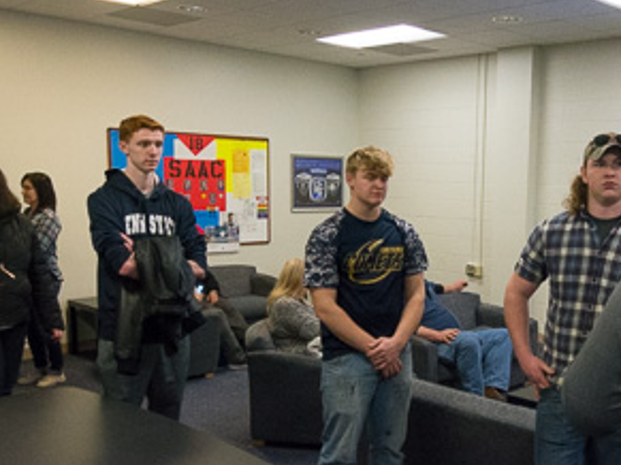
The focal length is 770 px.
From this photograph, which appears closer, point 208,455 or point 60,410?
point 208,455

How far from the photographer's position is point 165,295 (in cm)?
305

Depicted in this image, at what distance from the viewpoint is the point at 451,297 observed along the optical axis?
5.93 metres

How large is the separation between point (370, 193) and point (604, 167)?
32.3 inches

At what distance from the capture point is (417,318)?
286 centimetres

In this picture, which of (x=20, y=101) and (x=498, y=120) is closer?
(x=20, y=101)

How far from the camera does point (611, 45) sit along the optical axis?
693 cm

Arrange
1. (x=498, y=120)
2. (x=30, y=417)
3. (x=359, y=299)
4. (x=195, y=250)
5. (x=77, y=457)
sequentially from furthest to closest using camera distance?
(x=498, y=120), (x=195, y=250), (x=359, y=299), (x=30, y=417), (x=77, y=457)

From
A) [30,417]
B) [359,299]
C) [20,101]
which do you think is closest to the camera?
[30,417]

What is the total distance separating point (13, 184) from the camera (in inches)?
246

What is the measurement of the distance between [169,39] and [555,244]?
540cm

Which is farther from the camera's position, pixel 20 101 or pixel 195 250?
pixel 20 101

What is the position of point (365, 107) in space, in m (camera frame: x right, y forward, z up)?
(0.63, 8.92, 1.39)

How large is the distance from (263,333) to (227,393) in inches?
45.5

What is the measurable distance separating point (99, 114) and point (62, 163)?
0.55 metres

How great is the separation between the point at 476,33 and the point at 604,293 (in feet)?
16.0

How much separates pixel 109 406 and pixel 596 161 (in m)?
1.71

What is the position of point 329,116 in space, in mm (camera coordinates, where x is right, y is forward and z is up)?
(216, 8633, 1250)

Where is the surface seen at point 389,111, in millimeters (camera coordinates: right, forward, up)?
(874, 8674, 1306)

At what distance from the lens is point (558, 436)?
226 cm

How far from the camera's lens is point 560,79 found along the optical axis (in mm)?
7294

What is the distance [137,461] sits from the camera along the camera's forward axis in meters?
1.95

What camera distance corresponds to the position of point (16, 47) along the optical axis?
20.3 ft
